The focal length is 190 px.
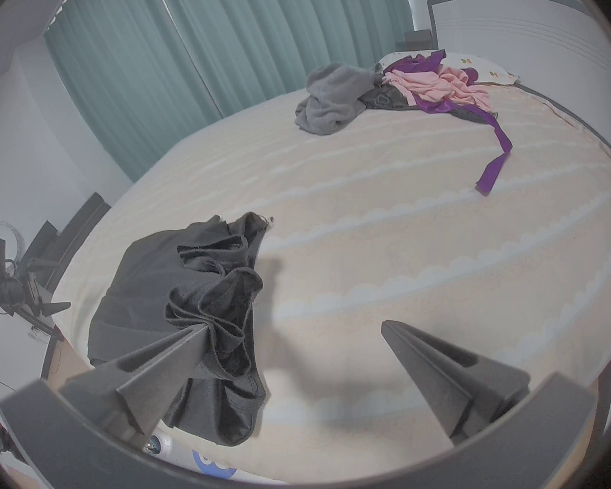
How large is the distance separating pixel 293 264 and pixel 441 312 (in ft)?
0.42

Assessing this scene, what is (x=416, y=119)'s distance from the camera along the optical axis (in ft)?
0.96

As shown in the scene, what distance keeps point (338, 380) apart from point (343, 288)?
2.68 inches

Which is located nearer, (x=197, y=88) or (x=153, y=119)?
(x=197, y=88)

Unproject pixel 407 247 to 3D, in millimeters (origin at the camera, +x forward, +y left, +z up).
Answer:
(152, -88, -3)

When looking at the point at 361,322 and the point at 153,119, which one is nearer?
the point at 361,322

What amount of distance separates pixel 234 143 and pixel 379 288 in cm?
57.1

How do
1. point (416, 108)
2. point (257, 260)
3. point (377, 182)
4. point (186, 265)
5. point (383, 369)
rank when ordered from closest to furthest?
point (383, 369) < point (186, 265) < point (257, 260) < point (377, 182) < point (416, 108)

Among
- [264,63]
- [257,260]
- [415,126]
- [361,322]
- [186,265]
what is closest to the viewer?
[361,322]

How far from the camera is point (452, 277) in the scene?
124 millimetres

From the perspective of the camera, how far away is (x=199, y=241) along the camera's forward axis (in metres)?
0.17

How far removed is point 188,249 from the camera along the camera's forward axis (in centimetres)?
15.9

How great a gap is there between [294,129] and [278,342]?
0.45 metres

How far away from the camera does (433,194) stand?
0.18 meters

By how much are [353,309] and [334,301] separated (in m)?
0.02

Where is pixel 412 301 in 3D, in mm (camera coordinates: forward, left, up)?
(125, -79, -42)

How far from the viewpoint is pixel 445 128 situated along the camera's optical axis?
0.25 m

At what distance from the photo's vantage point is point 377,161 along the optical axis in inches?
9.29

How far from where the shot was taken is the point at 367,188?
21.0cm

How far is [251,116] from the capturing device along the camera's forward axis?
2.495 feet

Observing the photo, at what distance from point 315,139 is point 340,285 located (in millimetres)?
297

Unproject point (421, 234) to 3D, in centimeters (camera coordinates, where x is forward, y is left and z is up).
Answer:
(15.4, -10.5, 0.8)

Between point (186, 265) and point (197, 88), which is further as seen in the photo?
point (197, 88)
